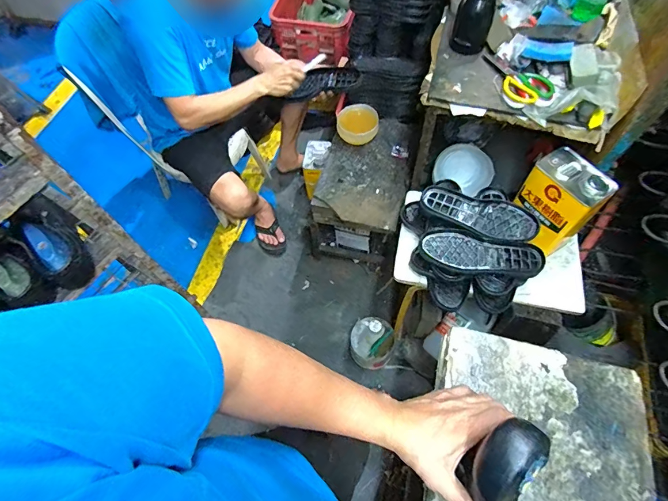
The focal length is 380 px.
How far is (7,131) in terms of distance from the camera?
21.25 inches

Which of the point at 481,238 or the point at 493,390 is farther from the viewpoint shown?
the point at 481,238

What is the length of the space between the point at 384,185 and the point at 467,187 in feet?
0.880

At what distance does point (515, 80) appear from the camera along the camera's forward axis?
89.2 centimetres

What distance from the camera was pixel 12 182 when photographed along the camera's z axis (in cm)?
59.5

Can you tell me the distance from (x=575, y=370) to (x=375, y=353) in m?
0.688

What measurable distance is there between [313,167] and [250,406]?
125.4 cm

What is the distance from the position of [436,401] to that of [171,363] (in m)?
0.348

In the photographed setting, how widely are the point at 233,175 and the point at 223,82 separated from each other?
13.09 inches

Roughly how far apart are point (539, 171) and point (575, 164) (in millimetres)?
79

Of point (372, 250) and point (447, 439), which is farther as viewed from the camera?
point (372, 250)

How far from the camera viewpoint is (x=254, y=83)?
1.083 metres

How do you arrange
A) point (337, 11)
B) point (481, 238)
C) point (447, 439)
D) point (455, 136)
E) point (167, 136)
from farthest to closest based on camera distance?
point (337, 11) > point (167, 136) > point (455, 136) > point (481, 238) > point (447, 439)

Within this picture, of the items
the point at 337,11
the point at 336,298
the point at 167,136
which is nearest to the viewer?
the point at 167,136

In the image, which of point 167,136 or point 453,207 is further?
point 167,136

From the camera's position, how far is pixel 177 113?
1088 millimetres

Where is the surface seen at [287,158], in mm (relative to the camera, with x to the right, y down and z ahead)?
(-210, -416, 1734)

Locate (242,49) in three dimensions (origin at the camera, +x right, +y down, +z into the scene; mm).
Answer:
(-325, -715, 1362)

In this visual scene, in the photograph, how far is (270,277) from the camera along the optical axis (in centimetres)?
153.2

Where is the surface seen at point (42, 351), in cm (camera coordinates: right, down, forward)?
(-14.4, 5.0, 18.9)

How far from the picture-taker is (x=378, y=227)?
1207 millimetres

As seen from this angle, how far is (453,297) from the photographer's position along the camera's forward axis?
0.938 meters

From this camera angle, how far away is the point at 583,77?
33.72 inches
